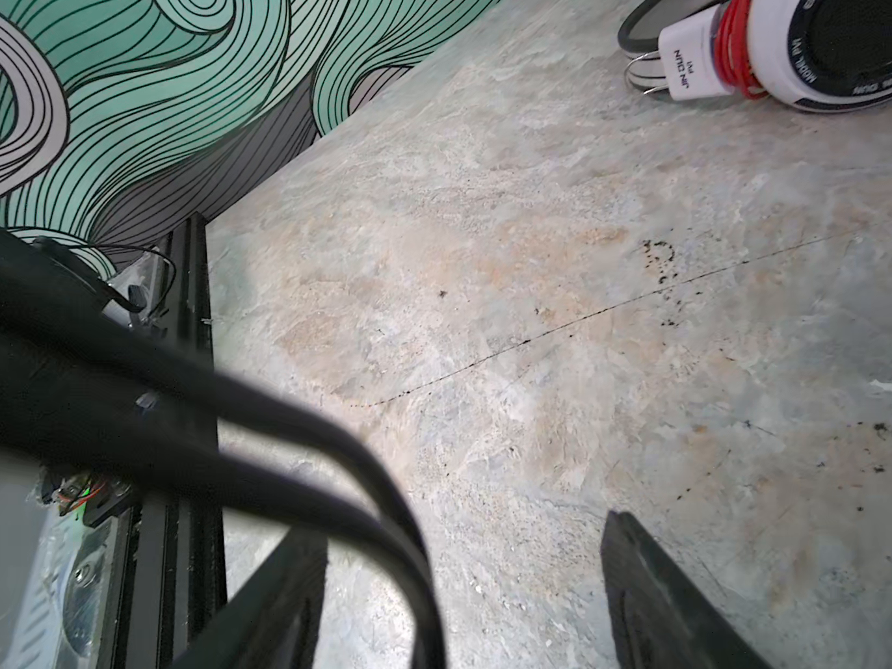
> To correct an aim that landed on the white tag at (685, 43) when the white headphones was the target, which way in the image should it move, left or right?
right
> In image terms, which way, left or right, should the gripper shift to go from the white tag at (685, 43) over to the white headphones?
right
